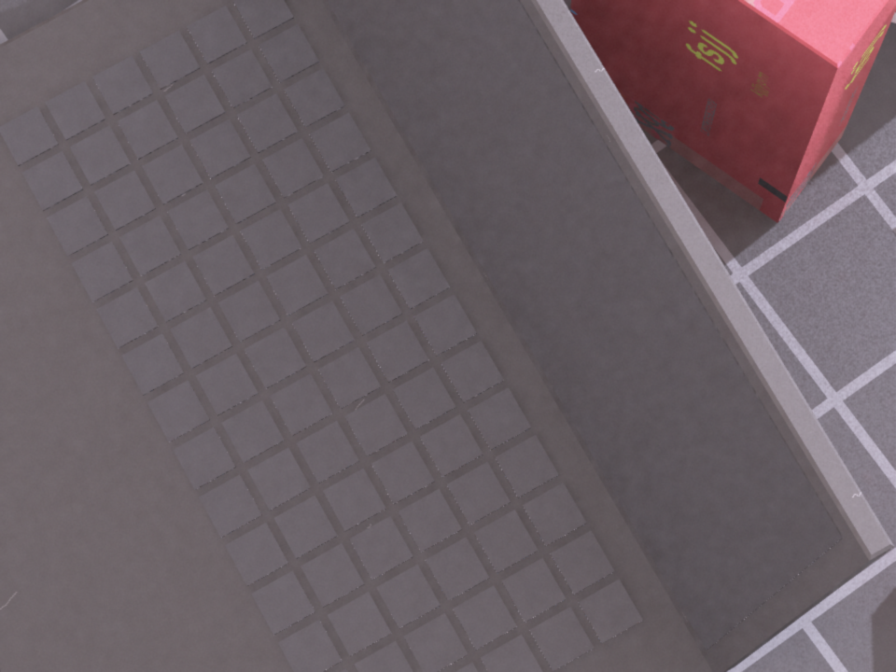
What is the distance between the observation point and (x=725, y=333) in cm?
67.7

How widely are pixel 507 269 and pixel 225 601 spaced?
0.148 meters

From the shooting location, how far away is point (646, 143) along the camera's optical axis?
684mm

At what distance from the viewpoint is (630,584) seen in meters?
0.850

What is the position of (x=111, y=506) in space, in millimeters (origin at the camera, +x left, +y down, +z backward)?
(115, 58, -861)

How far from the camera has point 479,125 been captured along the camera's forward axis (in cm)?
79.2

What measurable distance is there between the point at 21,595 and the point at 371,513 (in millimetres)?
122

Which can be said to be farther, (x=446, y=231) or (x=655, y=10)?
(x=446, y=231)

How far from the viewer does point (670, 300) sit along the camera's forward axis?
0.704m

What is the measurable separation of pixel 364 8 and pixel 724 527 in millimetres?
223

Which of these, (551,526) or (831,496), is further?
(551,526)

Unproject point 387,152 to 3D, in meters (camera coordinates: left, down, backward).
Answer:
(0.021, -0.065, -0.886)

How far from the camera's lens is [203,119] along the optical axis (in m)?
0.889

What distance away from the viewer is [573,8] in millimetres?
831

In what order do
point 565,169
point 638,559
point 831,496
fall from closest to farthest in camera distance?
point 831,496
point 565,169
point 638,559

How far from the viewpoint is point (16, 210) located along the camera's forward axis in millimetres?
885

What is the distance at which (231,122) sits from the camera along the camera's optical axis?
889 mm

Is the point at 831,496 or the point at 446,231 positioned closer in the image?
the point at 831,496

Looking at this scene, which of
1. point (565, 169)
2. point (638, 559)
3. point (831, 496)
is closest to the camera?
point (831, 496)

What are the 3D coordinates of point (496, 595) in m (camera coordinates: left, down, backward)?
(-0.016, 0.088, -0.850)

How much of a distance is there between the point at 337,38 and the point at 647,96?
11.6 centimetres

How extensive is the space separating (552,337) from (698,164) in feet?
0.333

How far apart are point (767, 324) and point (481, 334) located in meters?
0.101
